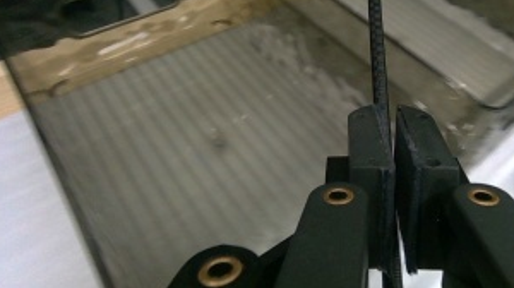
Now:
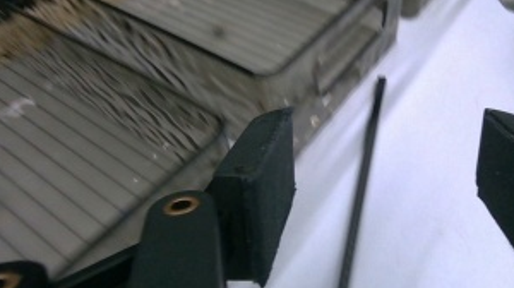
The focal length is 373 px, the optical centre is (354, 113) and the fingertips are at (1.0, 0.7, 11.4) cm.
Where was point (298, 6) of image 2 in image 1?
[465, 34]
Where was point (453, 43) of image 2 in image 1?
out of view
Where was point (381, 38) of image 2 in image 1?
out of view
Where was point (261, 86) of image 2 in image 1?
[481, 116]
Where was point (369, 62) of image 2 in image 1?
out of view
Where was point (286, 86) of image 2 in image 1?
[495, 120]
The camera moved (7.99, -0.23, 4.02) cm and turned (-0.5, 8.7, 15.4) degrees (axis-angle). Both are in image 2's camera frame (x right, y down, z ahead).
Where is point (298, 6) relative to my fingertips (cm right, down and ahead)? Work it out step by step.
In image 1: (465, 34)
Lens distortion: small
Corrected for the turn = (465, 34) rotated by (0.5, -8.7, -15.4) degrees = (382, 14)
Shift in x = 382 - 298 = 84 px
Pixels from centre = 382 - 354 = 28 px
Depth = (focal length * move right - pixels from centre * move ahead) / shift = (373 * 7.99 - 28 * 4.02) / 84 = (2980.27 - 112.56) / 84 = 2867.71 / 84 = 34.1 cm
Right of the camera = (x - centre x) * depth / focal length = (298 - 354) * 34.1 / 373 = -5.1 cm
Down from the camera = (y - centre y) * depth / focal length = (6 - 113) * 34.1 / 373 = -9.8 cm
Offset = (right, down, depth) - fingertips = (-5.1, -9.8, 34.1) - (1.0, 0.7, 11.4) = (-6.1, -10.5, 22.7) cm
Would the fingertips close on that exact spot? no
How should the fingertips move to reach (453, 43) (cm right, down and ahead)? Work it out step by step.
In image 1: out of view, so can't triangulate
Depth by eye ~ 30.7 cm
Right of the camera = (x - centre x) * depth / focal length = (453 - 354) * 30.7 / 373 = 8.1 cm
Down from the camera = (y - centre y) * depth / focal length = (43 - 113) * 30.7 / 373 = -5.8 cm
Offset = (right, down, depth) - fingertips = (8.1, -5.8, 30.7) - (1.0, 0.7, 11.4) = (7.1, -6.5, 19.3) cm
Would the fingertips close on that exact spot? no
